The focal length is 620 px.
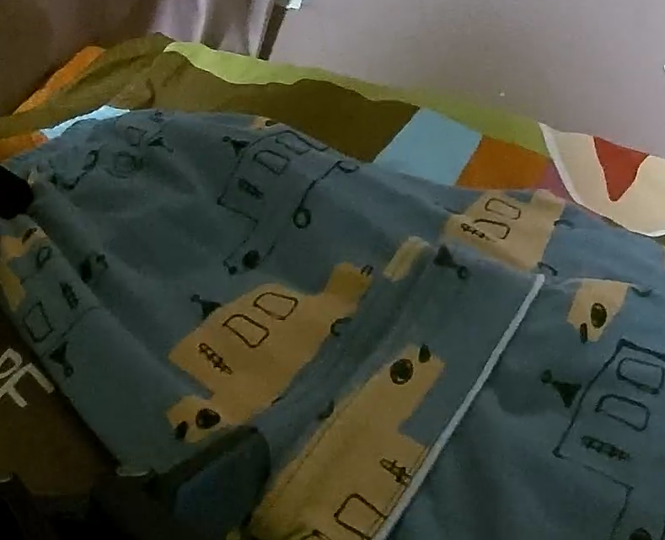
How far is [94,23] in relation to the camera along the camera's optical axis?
21.94 inches

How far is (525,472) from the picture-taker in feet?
0.520

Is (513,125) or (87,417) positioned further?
(513,125)

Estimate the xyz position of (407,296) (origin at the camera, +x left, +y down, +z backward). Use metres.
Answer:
(-0.025, 0.009, -0.212)

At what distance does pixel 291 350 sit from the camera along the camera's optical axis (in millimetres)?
211

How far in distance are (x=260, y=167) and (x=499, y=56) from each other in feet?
0.823

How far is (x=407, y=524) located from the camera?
149 millimetres

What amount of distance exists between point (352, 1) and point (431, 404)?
402 millimetres

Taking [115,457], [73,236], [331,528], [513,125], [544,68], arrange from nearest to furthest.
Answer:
[331,528] → [115,457] → [73,236] → [513,125] → [544,68]

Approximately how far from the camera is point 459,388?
0.601 ft

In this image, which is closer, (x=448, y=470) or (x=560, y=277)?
(x=448, y=470)

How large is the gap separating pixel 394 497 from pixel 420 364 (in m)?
0.048

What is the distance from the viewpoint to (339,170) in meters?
0.278

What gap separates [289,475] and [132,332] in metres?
0.083

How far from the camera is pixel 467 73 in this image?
462 mm

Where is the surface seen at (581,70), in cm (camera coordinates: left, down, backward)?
(-17.2, -14.5, -41.1)

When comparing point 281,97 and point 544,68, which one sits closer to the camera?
point 281,97

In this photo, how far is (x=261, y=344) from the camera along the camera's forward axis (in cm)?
21.3

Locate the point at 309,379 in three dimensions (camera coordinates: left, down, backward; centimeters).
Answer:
(0.8, 3.4, -19.8)

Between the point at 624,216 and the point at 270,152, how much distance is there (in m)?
0.178

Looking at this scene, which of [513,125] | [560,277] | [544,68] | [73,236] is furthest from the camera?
[544,68]

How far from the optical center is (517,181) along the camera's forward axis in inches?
12.45

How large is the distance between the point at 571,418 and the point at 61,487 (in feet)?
0.500
